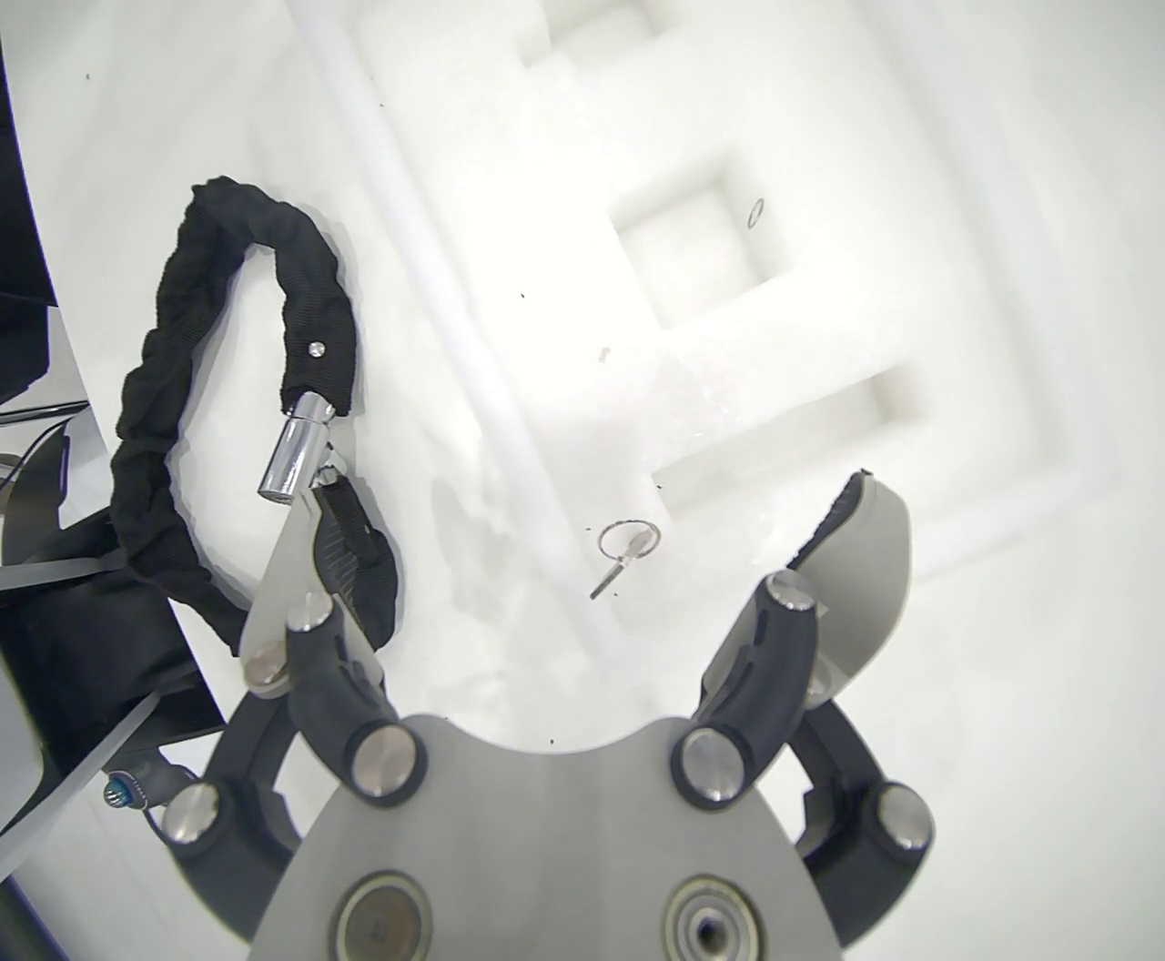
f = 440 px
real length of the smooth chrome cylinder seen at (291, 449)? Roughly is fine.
It's 2 inches long.

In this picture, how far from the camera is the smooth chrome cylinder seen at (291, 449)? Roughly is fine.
I'd say 7 inches.

